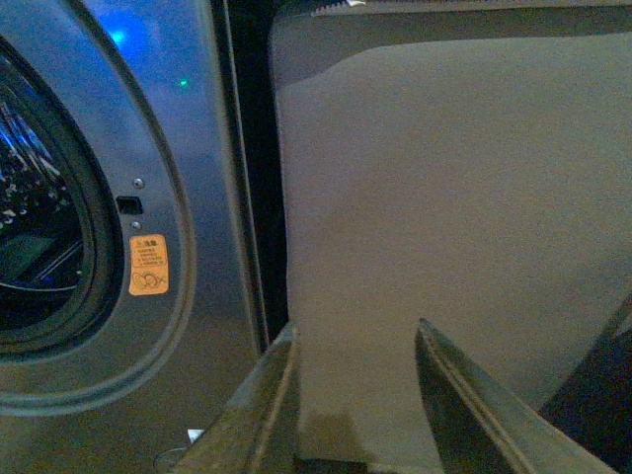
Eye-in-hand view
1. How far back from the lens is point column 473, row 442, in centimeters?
7cm
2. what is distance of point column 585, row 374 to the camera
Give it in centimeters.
36cm
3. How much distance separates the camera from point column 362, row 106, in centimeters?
26cm
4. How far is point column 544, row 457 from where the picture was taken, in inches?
2in
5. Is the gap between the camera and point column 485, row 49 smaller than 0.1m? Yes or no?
no
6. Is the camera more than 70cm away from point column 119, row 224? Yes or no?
no
